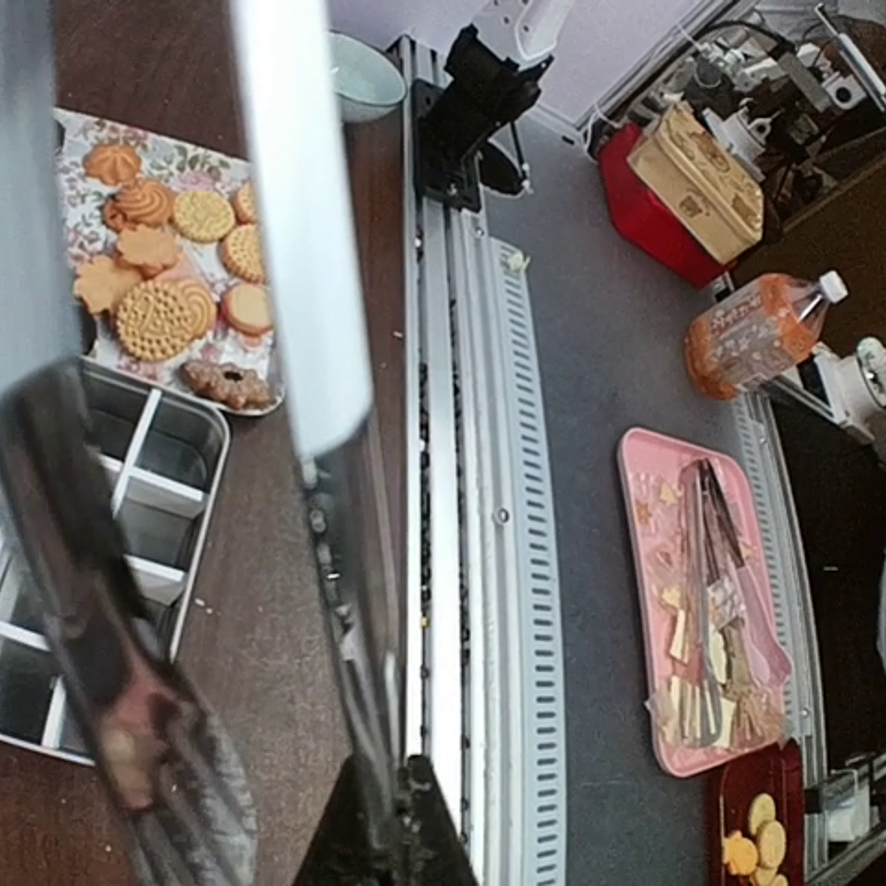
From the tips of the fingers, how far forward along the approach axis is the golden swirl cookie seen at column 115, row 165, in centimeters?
38 centimeters.
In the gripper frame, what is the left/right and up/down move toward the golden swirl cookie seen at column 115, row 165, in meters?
Left by 0.20 meters, up by 0.12 meters.
